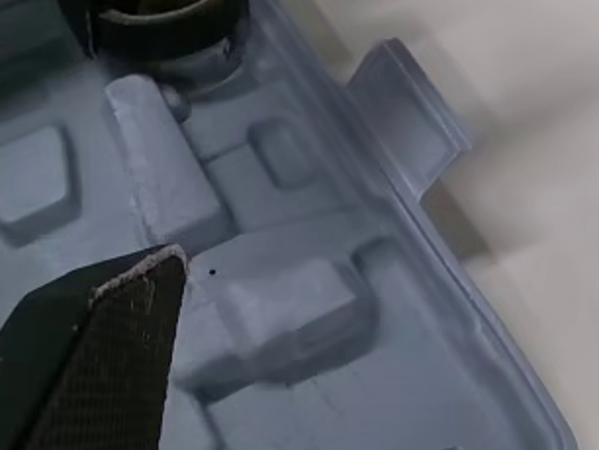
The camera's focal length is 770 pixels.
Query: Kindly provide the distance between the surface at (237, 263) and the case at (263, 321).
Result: around 18 millimeters
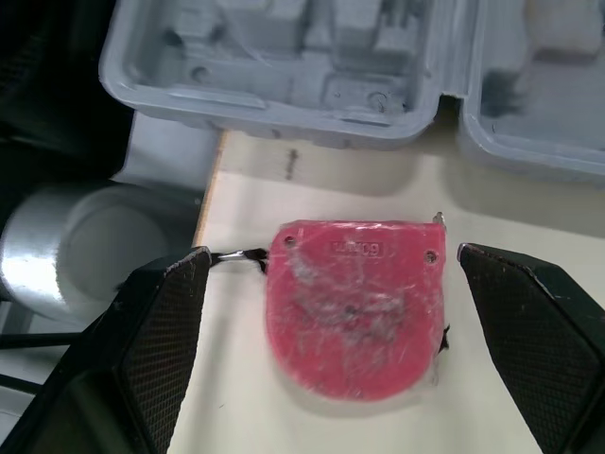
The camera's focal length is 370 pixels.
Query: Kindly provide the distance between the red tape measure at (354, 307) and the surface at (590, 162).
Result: around 84 millimeters
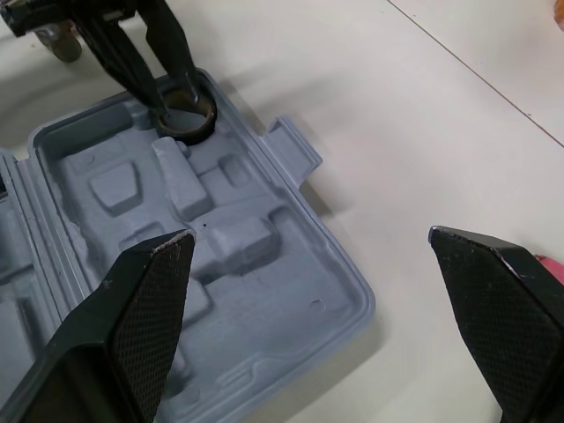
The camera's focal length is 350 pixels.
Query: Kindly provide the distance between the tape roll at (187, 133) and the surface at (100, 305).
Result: around 167 millimeters
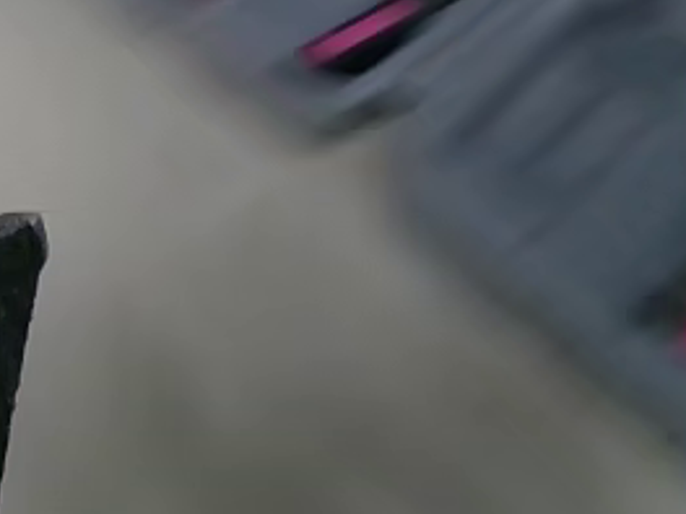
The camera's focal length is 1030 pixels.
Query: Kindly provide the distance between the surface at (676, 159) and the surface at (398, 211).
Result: around 68 millimeters
